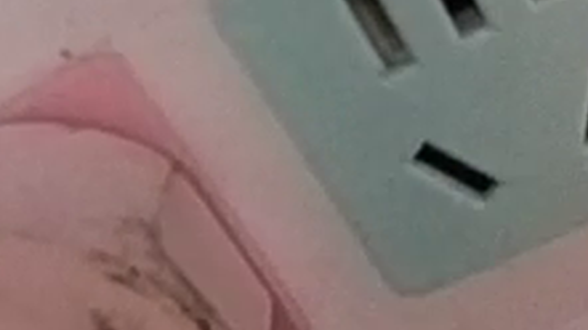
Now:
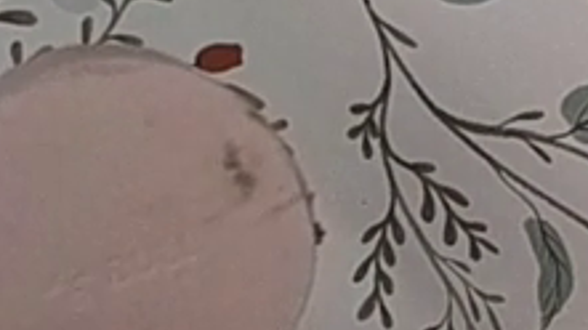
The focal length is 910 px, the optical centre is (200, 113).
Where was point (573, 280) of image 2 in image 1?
out of view
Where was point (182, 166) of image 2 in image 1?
moved
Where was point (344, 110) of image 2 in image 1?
out of view
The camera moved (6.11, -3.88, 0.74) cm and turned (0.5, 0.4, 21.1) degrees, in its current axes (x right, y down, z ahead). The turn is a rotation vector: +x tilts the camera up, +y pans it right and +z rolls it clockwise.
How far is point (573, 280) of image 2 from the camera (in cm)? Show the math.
Match in image 1: out of view, so can't triangulate
Depth by eye ~ 19.5 cm
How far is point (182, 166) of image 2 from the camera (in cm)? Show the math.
Match in image 1: it moved, so can't triangulate
Depth by eye ~ 7.4 cm
